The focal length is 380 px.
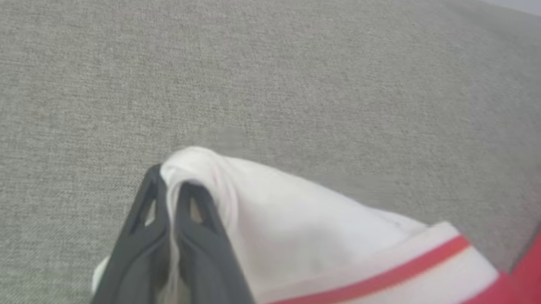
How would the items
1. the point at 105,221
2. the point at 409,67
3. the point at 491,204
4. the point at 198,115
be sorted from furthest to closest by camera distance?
the point at 409,67 → the point at 491,204 → the point at 198,115 → the point at 105,221

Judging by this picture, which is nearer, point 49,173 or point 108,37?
point 49,173

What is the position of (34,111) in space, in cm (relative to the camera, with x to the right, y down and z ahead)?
(-10.2, -1.8, 14.7)

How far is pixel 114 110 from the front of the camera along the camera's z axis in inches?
6.44

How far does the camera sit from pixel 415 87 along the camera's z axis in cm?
25.9

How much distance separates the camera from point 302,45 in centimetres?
24.8

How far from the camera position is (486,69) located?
0.312m

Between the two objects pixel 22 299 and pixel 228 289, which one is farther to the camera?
pixel 22 299

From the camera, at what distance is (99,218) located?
132 millimetres

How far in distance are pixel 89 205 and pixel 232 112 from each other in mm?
85

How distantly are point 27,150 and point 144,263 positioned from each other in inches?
4.07

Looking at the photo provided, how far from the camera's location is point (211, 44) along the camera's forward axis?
0.712ft

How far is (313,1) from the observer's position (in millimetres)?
294

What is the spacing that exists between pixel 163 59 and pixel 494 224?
0.188m

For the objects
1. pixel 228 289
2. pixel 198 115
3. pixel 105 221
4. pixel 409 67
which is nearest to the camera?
pixel 228 289

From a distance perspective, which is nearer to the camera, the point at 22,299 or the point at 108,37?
the point at 22,299

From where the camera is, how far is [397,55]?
279mm

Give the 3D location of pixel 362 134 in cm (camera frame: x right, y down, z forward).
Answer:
(4.7, -1.0, 21.3)

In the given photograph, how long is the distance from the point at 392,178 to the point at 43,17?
7.97 inches

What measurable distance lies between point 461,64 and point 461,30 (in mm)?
59

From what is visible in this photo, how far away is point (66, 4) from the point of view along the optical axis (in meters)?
0.198

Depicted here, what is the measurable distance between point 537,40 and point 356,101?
10.42 inches

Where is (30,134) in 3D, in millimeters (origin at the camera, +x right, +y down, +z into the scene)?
(-100, -7, 141)
